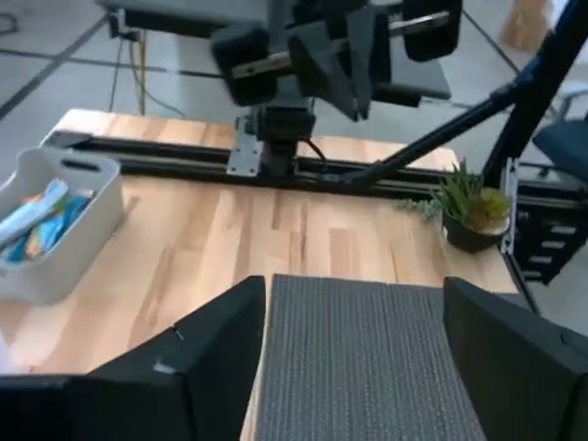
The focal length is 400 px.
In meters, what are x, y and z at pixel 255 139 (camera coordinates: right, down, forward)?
(-0.068, -0.146, 0.722)

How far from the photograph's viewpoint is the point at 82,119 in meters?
0.749

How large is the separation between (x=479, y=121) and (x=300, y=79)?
38.3 centimetres

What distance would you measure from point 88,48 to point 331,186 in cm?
291.1

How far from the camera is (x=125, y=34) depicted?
941 millimetres

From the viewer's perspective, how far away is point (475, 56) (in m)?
3.278

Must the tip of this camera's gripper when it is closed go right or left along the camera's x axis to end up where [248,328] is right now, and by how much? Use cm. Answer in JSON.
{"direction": "left", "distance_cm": 2.7}

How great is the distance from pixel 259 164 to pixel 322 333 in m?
0.314

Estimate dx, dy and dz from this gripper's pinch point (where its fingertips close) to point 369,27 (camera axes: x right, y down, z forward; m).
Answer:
(0.035, -0.152, 0.161)

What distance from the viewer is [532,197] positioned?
2.258ft

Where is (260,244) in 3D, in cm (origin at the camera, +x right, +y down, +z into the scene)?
(-4.7, 3.4, 57.4)

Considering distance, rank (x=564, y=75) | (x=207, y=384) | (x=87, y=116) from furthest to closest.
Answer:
(x=87, y=116)
(x=564, y=75)
(x=207, y=384)

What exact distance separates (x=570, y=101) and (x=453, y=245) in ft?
5.968

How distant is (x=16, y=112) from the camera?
7.338ft

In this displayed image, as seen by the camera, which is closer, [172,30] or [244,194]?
[244,194]

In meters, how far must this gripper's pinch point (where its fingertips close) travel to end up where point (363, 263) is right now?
0.466

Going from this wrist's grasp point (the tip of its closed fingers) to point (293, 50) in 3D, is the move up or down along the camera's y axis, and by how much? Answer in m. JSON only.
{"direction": "up", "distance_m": 0.141}

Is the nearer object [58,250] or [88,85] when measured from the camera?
[58,250]

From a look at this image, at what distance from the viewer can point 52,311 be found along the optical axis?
1.550 feet

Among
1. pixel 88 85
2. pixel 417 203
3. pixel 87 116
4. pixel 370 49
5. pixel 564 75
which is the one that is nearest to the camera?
pixel 370 49

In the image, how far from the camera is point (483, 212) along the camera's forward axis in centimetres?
56.3

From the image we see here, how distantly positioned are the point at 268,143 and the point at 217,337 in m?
0.570

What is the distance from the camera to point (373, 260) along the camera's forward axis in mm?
570

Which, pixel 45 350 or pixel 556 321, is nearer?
pixel 45 350

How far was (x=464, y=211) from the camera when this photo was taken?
0.557m

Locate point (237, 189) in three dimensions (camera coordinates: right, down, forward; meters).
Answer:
(-0.092, -0.051, 0.657)

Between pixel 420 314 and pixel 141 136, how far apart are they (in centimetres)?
56.2
